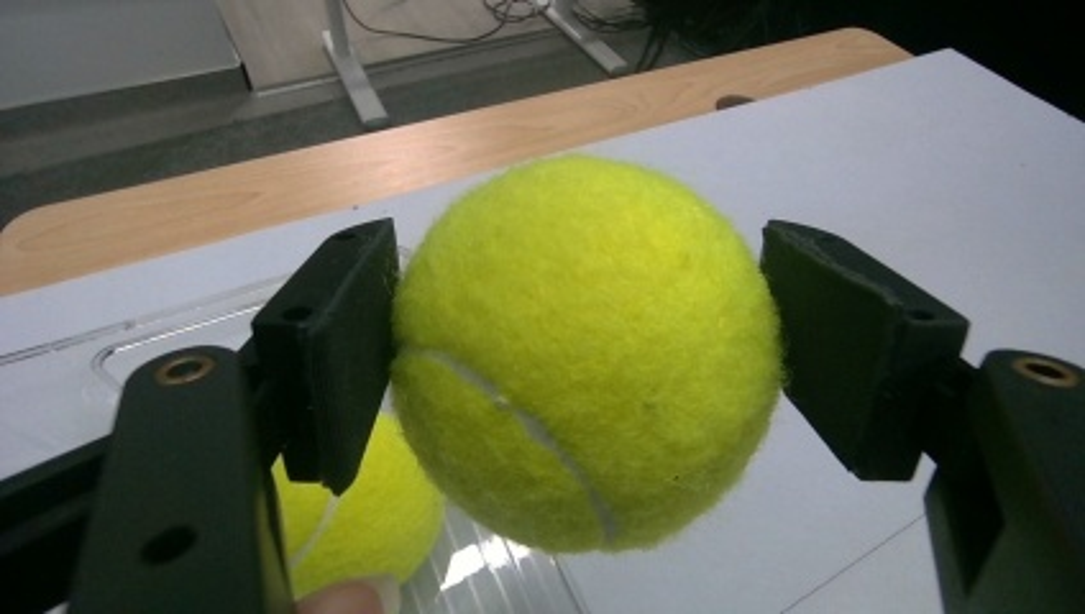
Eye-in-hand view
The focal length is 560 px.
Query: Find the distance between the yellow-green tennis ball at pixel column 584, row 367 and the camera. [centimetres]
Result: 8.1 cm
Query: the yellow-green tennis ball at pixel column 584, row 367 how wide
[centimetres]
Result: 6.6 cm
